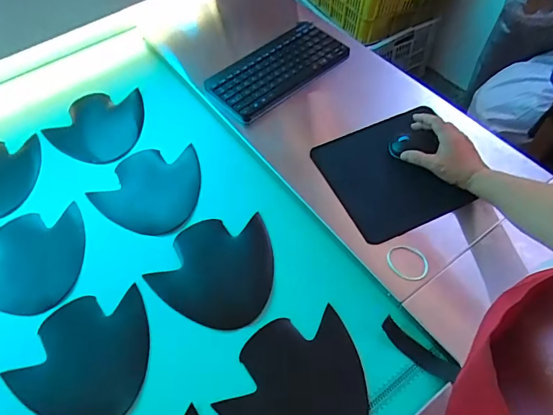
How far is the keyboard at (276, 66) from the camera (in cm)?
84.1
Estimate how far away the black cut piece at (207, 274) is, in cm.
63.6
